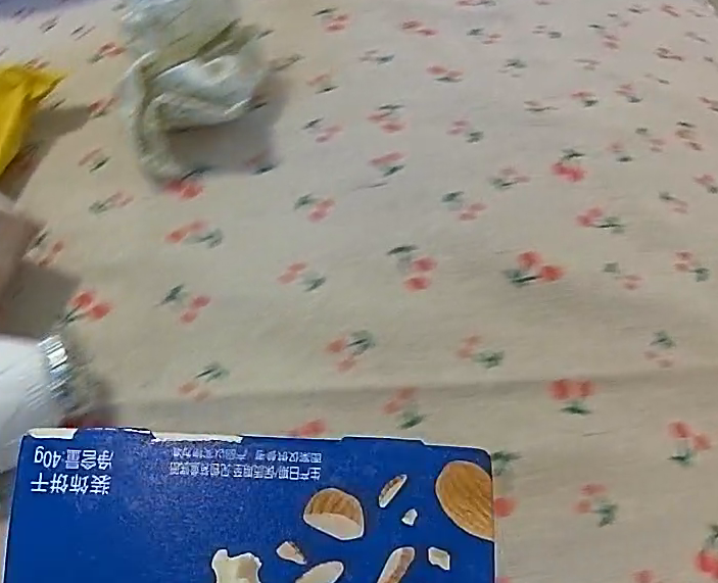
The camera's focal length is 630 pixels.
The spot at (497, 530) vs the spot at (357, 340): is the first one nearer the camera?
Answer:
Yes.
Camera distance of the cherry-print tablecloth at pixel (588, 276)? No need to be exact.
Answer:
216 mm.
